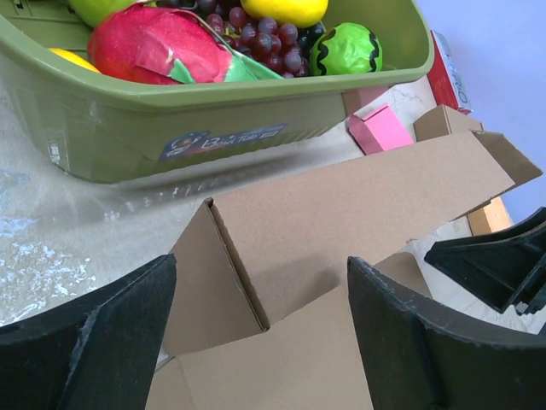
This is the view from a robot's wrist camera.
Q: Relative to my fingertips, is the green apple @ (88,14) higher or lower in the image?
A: higher
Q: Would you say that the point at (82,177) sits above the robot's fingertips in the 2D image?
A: yes
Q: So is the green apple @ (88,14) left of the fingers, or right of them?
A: left
